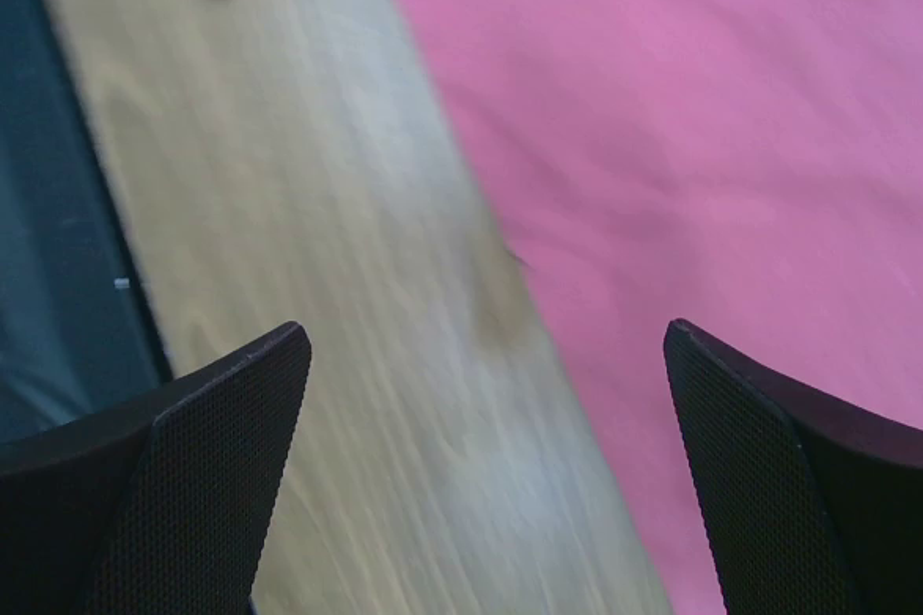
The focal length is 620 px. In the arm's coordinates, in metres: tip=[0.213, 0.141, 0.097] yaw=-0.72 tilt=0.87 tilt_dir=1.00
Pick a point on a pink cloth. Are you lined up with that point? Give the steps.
Pink cloth: at (720, 85)
Where the gripper would land if lowered straight down: (531, 301)
Gap right in the image ≈ 0.069 m
Gap up in the image ≈ 0.075 m
Image right, in the arm's axes = (cos(yaw), sin(yaw)) = (cos(-0.72), sin(-0.72)) = (0.752, -0.659)
Image up, in the arm's axes = (-sin(yaw), cos(yaw)) = (0.659, 0.752)
Move = gap right · image right + gap up · image up = 0.069 · (0.752, -0.659) + 0.075 · (0.659, 0.752) = (0.101, 0.011) m
New position = tip + move = (0.213, 0.141) + (0.101, 0.011) = (0.314, 0.152) m
Distance to move = √(0.101² + 0.011²) = 0.102 m
Lined up (within 0.02 m)? 0.102 ≥ 0.02, so no
